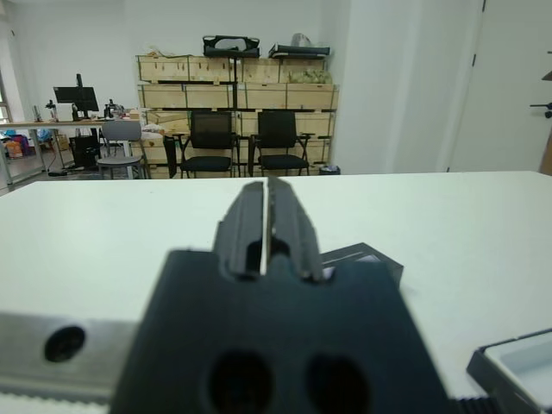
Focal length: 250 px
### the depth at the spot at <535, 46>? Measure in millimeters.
1664 millimeters

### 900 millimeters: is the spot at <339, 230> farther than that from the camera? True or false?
false

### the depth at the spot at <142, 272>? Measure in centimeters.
28.2 centimeters

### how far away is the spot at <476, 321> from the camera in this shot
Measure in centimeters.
21.3 centimeters

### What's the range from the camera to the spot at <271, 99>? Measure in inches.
107.7 inches

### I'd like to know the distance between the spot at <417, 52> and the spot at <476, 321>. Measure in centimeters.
276.5 centimeters

